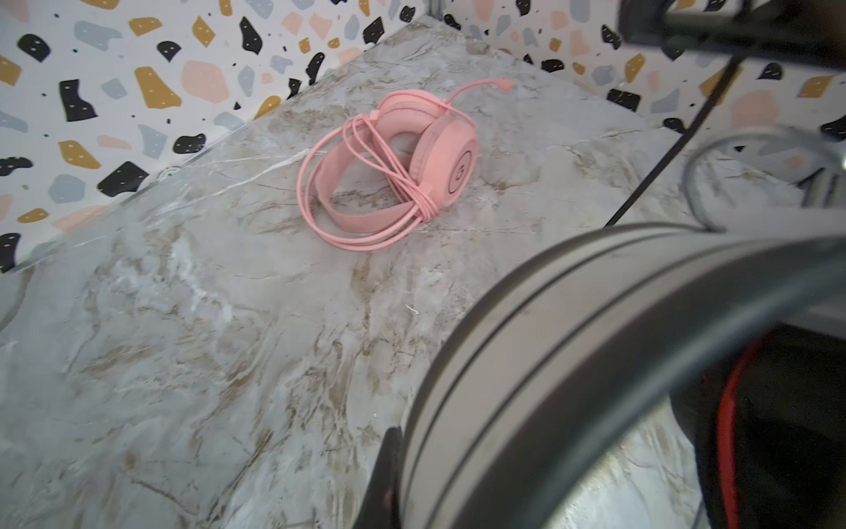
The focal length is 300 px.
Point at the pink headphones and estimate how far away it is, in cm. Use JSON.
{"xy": [427, 182], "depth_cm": 33.7}
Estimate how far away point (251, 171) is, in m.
0.436
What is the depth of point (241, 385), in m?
0.307
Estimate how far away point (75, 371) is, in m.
0.313
